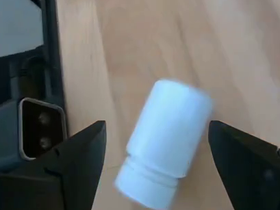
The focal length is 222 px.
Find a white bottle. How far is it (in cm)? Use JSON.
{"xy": [165, 146], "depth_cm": 11.7}
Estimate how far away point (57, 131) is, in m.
0.162
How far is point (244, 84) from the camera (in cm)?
14.6
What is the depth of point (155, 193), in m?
0.116
